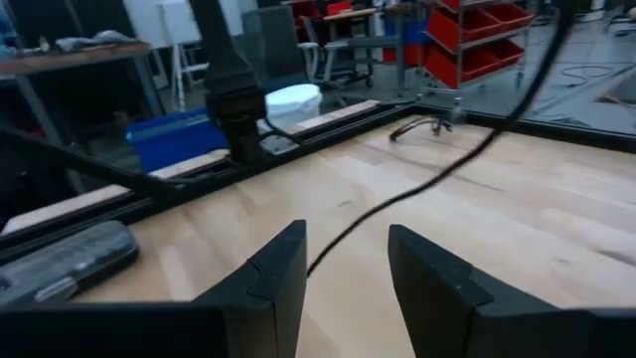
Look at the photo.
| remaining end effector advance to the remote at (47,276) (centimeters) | 16 |
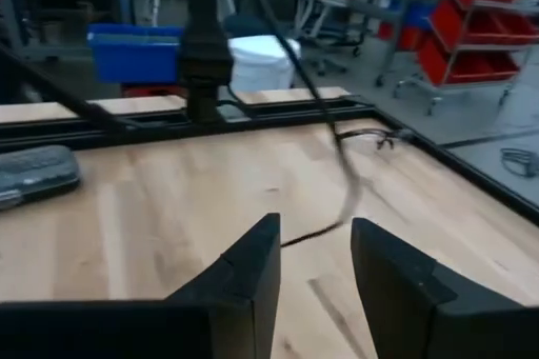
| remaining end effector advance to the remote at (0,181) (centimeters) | 25 |
